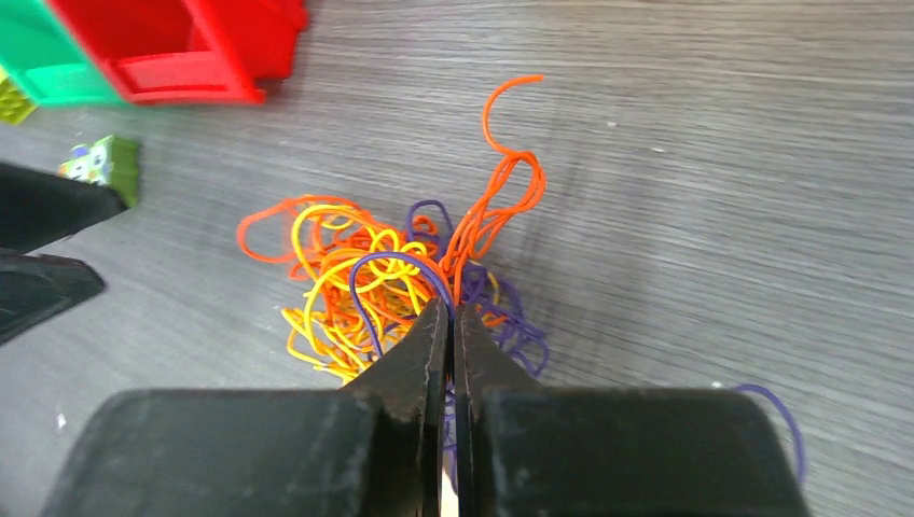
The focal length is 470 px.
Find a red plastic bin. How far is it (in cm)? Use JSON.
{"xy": [207, 31], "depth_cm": 22.1}
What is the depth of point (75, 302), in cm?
17.8
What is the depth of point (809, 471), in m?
0.152
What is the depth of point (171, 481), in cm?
3.0
